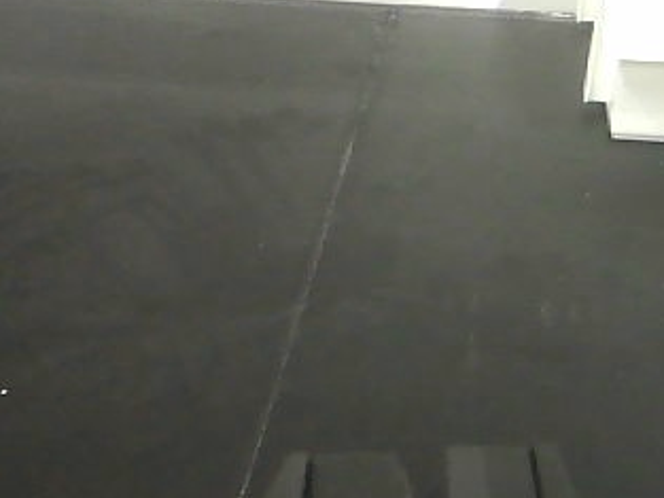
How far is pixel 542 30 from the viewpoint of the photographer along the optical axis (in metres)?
0.680

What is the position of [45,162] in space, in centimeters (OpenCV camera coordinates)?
(-13.8, -4.2, 52.4)

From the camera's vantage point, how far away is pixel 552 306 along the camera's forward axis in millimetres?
415

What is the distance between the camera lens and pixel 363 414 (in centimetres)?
36.1

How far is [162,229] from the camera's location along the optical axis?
468 mm

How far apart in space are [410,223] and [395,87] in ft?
0.500

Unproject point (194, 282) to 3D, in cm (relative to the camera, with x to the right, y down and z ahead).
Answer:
(-5.6, 1.4, 43.2)

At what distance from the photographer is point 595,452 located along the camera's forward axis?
343 millimetres

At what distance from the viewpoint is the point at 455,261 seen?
17.42 inches

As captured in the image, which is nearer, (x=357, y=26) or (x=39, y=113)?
(x=39, y=113)

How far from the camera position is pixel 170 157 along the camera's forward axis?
0.528 meters

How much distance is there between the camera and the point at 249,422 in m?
0.359

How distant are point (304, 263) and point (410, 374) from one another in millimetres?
86

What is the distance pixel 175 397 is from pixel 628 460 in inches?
6.16

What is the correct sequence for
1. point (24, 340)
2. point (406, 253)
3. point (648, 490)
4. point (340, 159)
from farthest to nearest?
point (340, 159) → point (406, 253) → point (24, 340) → point (648, 490)

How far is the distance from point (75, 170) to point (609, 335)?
10.55 inches

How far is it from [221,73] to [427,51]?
0.127m

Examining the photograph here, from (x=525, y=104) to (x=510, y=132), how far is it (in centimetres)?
3.7

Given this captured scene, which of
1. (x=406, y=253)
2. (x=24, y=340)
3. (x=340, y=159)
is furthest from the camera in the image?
(x=340, y=159)

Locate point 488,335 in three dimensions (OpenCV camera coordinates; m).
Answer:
(0.060, 0.033, 0.399)

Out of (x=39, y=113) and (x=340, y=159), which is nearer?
(x=340, y=159)

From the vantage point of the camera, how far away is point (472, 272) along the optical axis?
43.6 cm

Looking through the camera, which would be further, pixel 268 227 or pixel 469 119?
pixel 469 119
